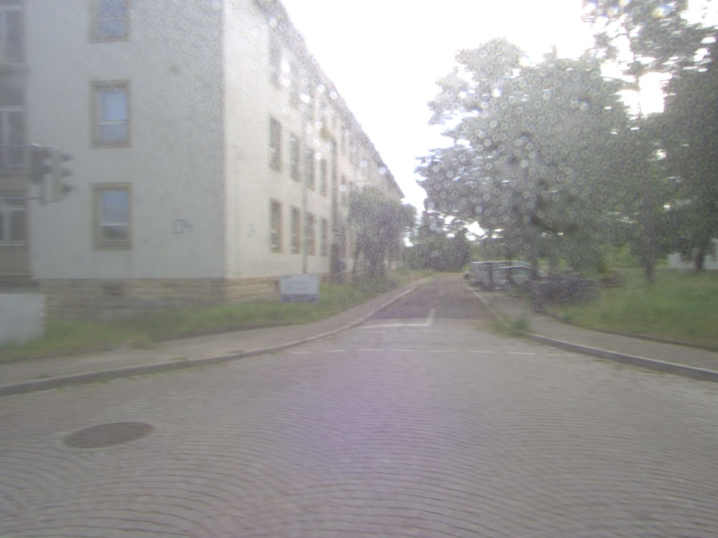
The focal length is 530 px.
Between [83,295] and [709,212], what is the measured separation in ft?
164

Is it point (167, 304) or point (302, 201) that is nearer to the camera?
point (167, 304)

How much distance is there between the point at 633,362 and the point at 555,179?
16.9 metres

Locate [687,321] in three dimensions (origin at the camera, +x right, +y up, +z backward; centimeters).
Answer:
(746, -114, -1170)

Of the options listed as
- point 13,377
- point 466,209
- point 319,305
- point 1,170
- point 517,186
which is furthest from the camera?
point 517,186

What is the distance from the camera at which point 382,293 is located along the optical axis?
1153 inches

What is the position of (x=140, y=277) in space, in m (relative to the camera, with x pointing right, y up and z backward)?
(-7.61, -0.27, -19.06)

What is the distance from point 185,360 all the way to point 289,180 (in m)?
17.2

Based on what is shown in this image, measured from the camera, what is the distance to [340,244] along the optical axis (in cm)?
3710

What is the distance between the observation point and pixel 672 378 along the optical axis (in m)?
7.38

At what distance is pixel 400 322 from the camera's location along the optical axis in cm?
1500

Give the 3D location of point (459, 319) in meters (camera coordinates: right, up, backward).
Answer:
(3.00, -1.44, -15.70)

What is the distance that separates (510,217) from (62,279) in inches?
751

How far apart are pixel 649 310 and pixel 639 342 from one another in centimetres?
272

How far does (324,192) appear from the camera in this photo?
3188 centimetres

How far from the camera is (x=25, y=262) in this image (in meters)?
19.8

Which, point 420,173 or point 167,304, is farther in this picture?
point 420,173

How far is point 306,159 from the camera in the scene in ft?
91.6

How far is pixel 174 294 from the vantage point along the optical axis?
61.5 feet

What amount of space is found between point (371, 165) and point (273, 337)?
4056 centimetres

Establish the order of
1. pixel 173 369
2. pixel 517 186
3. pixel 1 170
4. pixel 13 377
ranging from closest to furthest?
pixel 13 377, pixel 173 369, pixel 1 170, pixel 517 186

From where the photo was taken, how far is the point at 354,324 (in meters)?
14.7

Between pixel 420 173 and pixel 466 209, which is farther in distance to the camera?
pixel 420 173
